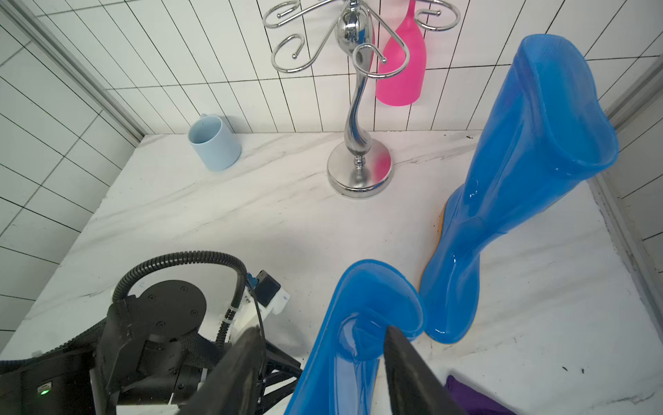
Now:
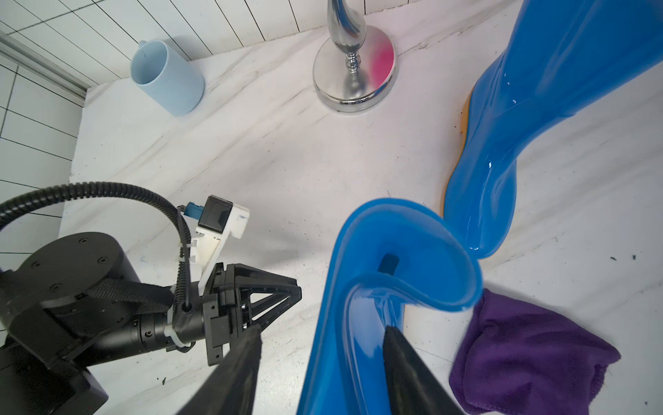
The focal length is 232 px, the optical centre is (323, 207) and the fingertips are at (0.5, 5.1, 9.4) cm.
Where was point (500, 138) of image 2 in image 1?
[461, 240]
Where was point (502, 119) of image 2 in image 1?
[462, 226]
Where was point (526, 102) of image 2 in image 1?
[477, 217]
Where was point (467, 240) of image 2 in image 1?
[435, 322]
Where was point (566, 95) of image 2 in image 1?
[497, 218]
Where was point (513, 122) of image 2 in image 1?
[469, 230]
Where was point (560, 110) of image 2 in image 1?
[495, 228]
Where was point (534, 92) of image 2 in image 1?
[479, 211]
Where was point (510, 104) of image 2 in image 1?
[468, 216]
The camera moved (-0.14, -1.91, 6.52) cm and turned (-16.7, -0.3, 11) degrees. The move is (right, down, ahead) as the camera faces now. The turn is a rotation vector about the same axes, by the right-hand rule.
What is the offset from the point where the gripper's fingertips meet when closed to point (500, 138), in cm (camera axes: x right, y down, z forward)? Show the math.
Same point in image 1: (461, 240)
Lens distortion: small
Corrected for the turn = (461, 240) rotated by (16.7, 0.3, -11) degrees = (462, 144)
Parallax in x = 462 - 500 = -38 px
Pixels from centre = 462 - 323 = 139 px
Depth = (focal length · move right - pixels from centre · move ahead) / parallax = (232 · (-0.14) - 139 · 6.52) / (-38) = (-32.48 - 906.28) / (-38) = -938.76 / (-38) = 24.7 cm
Right of the camera ≈ 18.9 cm
Down from the camera ≈ -6.8 cm
Offset = (right, down, depth) - fingertips = (18.9, -6.8, 24.7) - (0.5, 5.1, 9.4) = (18.4, -11.9, 15.3) cm
Between the fingers? no
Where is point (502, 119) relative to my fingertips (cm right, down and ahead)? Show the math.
Same point in image 1: (462, 226)
Lens distortion: small
Corrected for the turn = (462, 226) rotated by (16.7, 0.3, -11) degrees = (463, 129)
Parallax in x = 463 - 502 = -39 px
Pixels from centre = 463 - 323 = 140 px
Depth = (focal length · move right - pixels from centre · move ahead) / parallax = (232 · (-0.14) - 140 · 6.52) / (-39) = (-32.48 - 912.8) / (-39) = -945.28 / (-39) = 24.2 cm
Right of the camera ≈ 18.7 cm
Down from the camera ≈ -8.6 cm
Offset = (right, down, depth) - fingertips = (18.7, -8.6, 24.2) - (0.5, 5.1, 9.4) = (18.2, -13.7, 14.8) cm
Between the fingers? no
